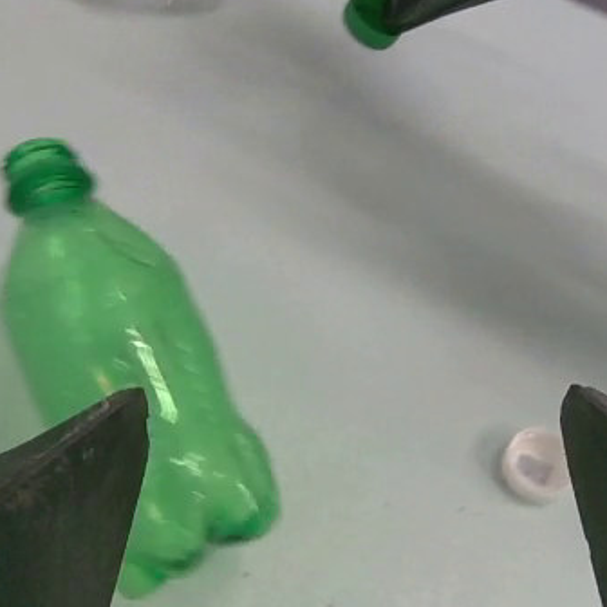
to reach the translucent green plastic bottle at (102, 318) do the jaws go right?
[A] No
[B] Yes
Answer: [A] No
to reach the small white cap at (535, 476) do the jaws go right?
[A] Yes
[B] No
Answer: [A] Yes
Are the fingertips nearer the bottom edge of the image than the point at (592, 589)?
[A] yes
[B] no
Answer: [B] no
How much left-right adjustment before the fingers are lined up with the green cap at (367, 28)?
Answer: right 0.5 cm
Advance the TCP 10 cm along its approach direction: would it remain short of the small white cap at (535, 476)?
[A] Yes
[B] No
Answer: [B] No
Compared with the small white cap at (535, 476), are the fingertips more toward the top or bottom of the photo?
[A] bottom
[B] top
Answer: [B] top
